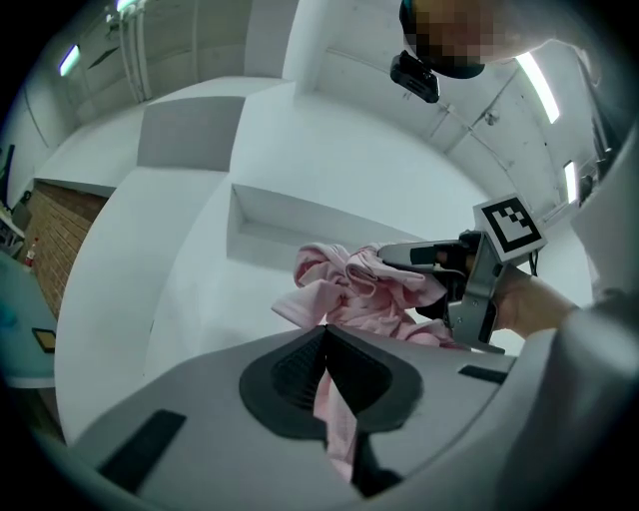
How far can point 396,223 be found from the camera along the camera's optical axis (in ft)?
1.387

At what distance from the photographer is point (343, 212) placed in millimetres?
407

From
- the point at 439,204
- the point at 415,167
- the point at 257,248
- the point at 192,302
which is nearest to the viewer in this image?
the point at 192,302

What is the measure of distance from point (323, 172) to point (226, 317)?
507 mm

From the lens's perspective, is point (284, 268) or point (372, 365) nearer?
point (372, 365)

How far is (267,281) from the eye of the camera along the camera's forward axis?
416mm

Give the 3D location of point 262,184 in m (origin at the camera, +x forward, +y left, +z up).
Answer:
(0.356, 0.152, 0.179)

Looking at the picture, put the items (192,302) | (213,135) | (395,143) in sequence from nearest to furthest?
(192,302), (213,135), (395,143)

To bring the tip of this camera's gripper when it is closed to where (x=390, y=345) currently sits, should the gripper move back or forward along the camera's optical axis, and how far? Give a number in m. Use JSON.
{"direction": "back", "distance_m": 0.039}

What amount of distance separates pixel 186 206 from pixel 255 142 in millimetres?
275

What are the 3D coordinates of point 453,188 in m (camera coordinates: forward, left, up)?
(0.766, -0.882, 0.434)

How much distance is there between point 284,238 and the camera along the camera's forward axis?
48.9 cm

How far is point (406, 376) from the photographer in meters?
0.044

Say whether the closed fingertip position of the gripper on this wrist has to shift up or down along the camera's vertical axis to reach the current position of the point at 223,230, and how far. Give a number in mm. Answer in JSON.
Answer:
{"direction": "up", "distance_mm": 112}

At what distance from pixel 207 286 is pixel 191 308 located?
70 millimetres

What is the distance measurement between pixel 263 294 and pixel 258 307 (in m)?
0.038

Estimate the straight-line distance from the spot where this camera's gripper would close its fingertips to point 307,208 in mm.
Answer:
353

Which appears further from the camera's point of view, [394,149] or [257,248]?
[394,149]

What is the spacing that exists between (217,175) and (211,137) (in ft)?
0.365

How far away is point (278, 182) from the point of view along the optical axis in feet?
1.215

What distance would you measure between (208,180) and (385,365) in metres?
0.443

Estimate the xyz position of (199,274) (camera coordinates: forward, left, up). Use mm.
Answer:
(268, 258, -46)

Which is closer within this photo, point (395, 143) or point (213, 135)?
point (213, 135)

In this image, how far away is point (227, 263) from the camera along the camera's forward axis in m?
0.398

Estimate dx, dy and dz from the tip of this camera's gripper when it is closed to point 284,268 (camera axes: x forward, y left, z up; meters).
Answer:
(0.336, 0.119, 0.006)

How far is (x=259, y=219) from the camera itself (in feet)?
1.575

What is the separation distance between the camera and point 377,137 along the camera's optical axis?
0.733 meters
